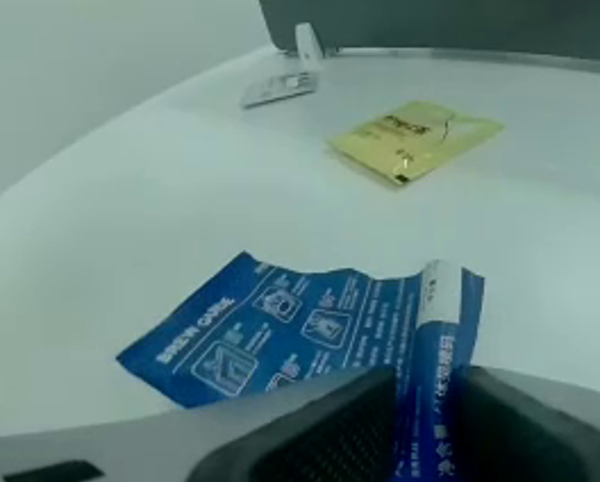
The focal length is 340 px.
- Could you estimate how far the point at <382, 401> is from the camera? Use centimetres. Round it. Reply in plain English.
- Measured from the camera, the point at <382, 401> is 10 centimetres away.
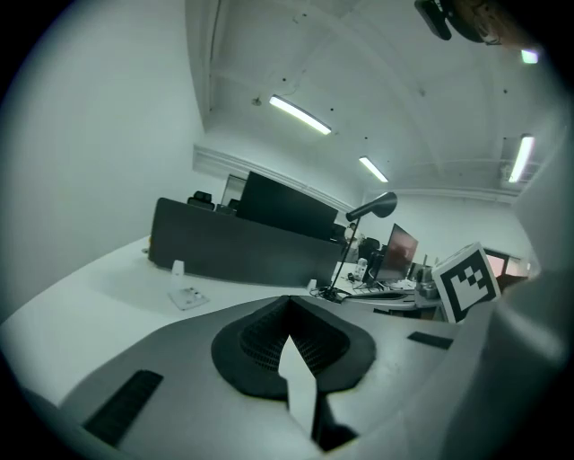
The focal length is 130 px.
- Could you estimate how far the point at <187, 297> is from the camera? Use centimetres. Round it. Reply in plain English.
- Measured from the camera, the point at <187, 297> is 31 centimetres away.
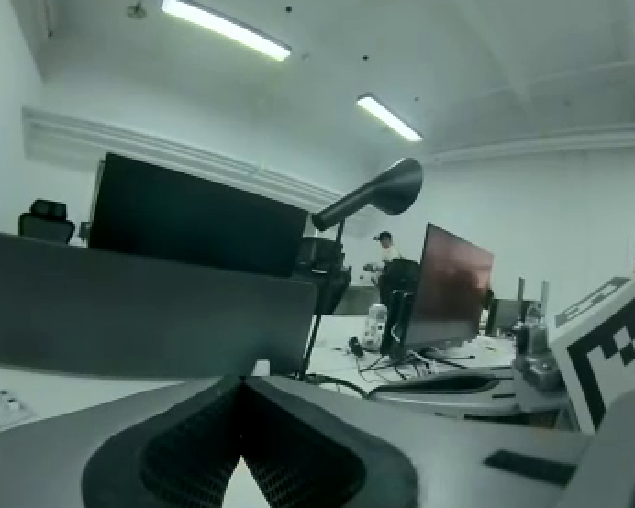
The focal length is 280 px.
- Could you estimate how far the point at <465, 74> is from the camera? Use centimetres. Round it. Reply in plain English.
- Measured from the camera, the point at <465, 74> is 293 centimetres away.
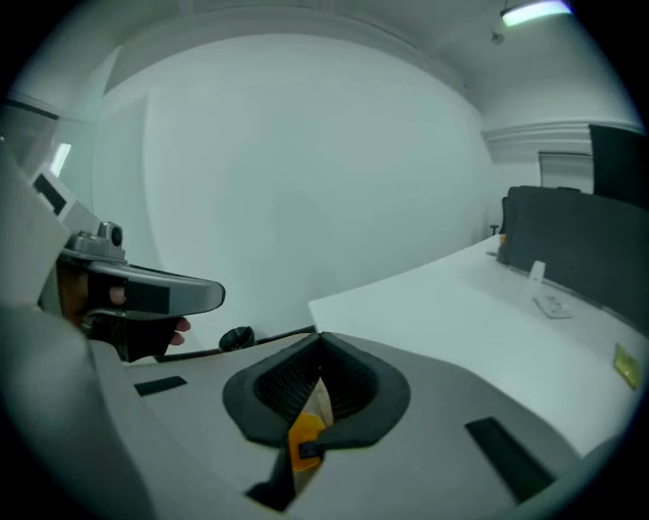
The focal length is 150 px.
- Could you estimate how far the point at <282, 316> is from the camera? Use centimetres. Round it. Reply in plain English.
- Measured from the camera, the point at <282, 316> is 109 centimetres away.
